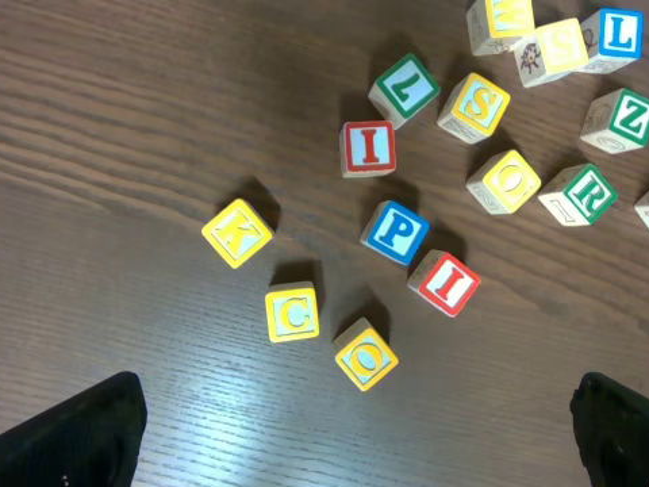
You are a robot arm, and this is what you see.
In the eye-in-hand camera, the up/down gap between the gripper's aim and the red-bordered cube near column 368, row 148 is 0.008m up.
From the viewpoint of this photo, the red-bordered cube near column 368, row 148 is 0.261m away.
